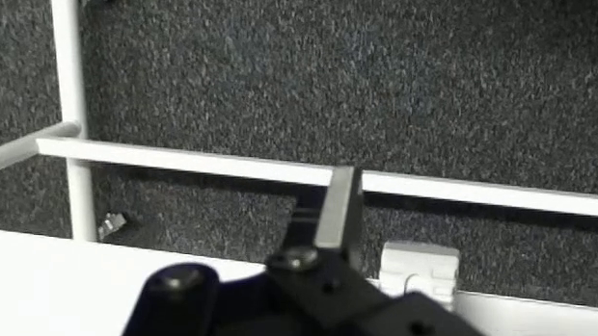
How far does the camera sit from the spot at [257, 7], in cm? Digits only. 117
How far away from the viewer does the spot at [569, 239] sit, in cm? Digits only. 114
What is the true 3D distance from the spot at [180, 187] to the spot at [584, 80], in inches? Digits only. 29
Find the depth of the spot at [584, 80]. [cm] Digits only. 105
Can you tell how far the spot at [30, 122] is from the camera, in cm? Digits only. 136
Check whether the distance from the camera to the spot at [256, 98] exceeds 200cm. No.
